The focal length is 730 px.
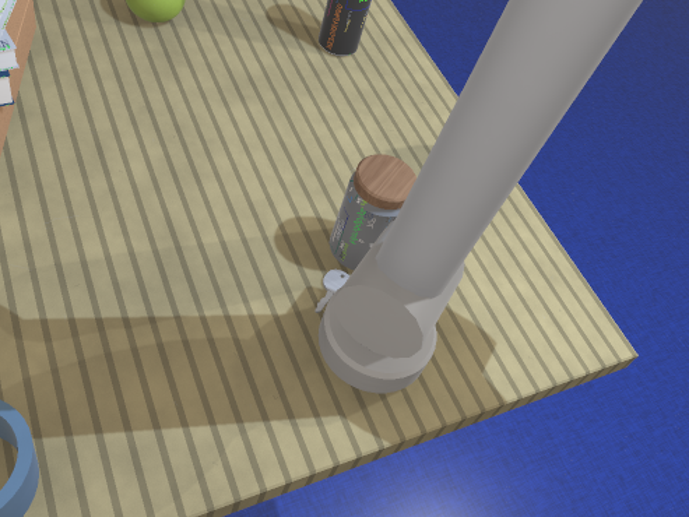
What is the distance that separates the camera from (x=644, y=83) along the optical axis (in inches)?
104.01

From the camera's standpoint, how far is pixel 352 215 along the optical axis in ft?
2.20

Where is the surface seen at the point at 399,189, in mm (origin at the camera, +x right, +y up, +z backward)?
(49, 63, -652)

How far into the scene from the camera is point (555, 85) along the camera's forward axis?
1.283ft

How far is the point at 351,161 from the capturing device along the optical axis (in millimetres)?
821

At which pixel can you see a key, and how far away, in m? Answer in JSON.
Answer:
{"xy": [330, 285], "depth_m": 0.710}

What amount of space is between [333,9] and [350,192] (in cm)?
32.5

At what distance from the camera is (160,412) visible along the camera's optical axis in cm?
60.3

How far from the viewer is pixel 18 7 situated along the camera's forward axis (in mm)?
776

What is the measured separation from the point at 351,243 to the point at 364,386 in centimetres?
13.7

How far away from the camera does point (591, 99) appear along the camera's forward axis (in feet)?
8.21

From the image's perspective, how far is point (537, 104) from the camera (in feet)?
1.32

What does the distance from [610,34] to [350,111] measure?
525 millimetres

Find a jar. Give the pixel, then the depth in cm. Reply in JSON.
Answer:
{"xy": [369, 206], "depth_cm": 65.5}

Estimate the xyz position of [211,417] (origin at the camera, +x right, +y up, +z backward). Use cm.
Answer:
(-10.9, -13.0, -61.0)
